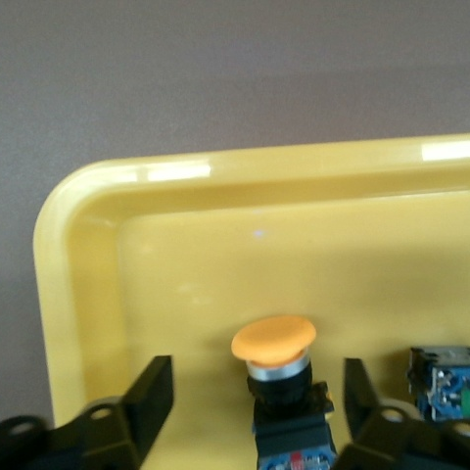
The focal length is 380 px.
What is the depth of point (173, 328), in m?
0.190
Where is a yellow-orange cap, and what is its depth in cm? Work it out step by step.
Position in the image: (275, 346)
Endpoints: (231, 349), (315, 335)
Span in pixels = sqrt((315 - 231)**2 + (349 - 335)**2) = 85 px
Real span ~ 3.7 cm
Depth = focal length * real span / span in pixels = 380 * 3.7 / 85 = 16.5 cm
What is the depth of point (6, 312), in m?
0.188
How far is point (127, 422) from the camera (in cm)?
11.4
